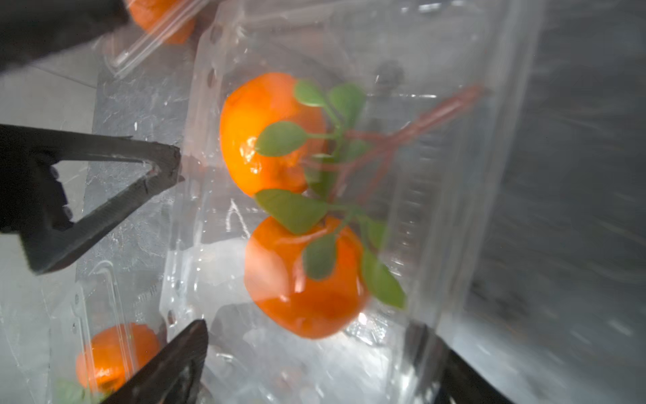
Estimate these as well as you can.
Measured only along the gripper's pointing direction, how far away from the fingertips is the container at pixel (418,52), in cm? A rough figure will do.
8 cm
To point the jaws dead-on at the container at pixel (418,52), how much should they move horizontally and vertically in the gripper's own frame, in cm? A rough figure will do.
6 cm to the right, then 10 cm up
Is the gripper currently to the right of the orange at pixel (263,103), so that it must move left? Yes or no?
yes
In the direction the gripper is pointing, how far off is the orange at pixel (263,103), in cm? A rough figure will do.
6 cm
